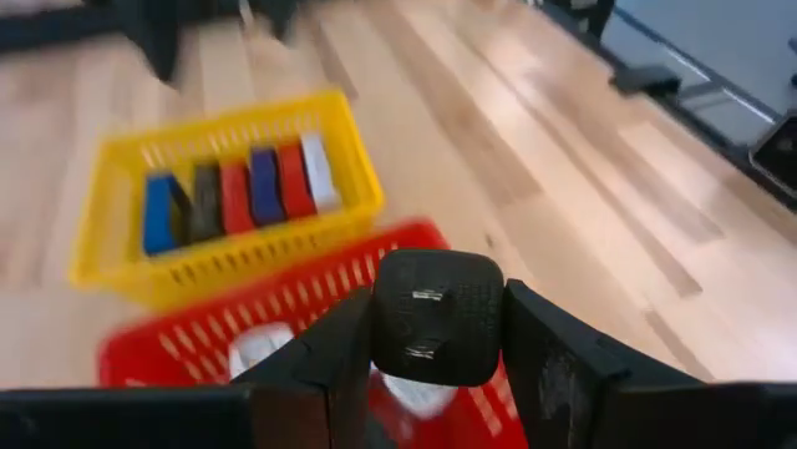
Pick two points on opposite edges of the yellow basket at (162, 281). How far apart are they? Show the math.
Actual size ≈ 15.0 cm
Opposite edges: (79, 238), (372, 171)
Size in the image = sqrt((372 - 79)^2 + (238 - 171)^2) = 301 px
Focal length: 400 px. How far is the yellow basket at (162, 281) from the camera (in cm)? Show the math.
Depth = focal length * actual size / size in the image = 400 * 15.0 / 301 = 19.9 cm
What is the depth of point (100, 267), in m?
0.199
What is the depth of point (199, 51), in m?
0.420
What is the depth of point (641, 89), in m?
0.348
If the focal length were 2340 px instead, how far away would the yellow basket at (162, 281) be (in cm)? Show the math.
Depth = focal length * actual size / size in the image = 2340 * 15.0 / 301 = 116.6 cm
